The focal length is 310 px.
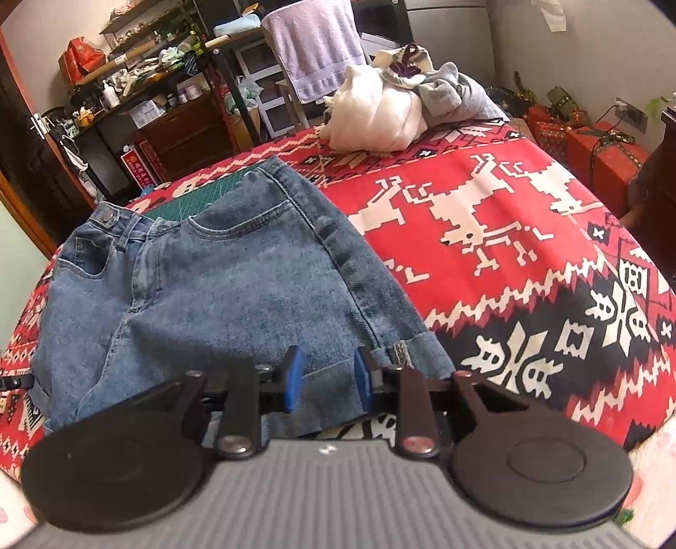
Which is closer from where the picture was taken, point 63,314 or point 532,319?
point 532,319

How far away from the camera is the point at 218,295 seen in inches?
9.94

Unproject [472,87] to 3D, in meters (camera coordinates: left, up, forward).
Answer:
(-0.195, 0.263, 0.343)

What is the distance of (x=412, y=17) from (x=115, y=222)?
5.437 feet

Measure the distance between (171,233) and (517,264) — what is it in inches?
12.99

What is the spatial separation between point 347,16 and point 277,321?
1123mm

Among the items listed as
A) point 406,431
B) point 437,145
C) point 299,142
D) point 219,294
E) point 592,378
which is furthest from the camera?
point 299,142

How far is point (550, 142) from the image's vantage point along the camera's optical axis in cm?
100.6

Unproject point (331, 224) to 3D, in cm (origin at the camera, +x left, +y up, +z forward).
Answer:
(-0.1, 4.6, 26.5)

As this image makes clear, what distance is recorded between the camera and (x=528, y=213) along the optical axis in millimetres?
233

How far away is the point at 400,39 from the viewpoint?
1.298 metres

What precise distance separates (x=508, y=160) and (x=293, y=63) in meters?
0.906

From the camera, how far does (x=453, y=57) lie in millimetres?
1322

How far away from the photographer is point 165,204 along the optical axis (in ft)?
1.548

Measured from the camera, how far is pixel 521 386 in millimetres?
154

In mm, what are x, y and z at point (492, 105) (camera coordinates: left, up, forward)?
(-238, 254, 366)

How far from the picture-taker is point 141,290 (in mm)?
284

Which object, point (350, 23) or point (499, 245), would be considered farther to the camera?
point (350, 23)

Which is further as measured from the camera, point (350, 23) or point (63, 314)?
point (350, 23)

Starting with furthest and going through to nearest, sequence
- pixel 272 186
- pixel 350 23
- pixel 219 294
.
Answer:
1. pixel 350 23
2. pixel 272 186
3. pixel 219 294

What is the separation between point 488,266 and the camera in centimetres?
21.6

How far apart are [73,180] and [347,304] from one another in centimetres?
218.0

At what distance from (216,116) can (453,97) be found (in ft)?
5.358
